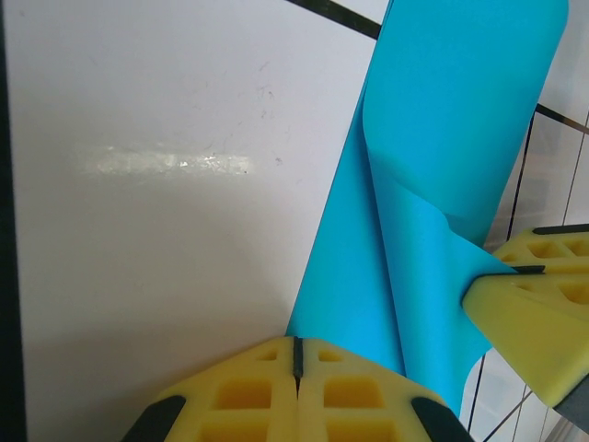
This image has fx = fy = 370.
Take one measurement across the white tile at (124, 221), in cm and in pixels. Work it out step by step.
Real size ≈ 6.1 cm
Edge pixels: (17, 221), (318, 221)
Size in pixels = 318 − 17 = 301 px
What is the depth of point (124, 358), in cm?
6.6
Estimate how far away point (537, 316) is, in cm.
11.0
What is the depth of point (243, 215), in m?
0.08
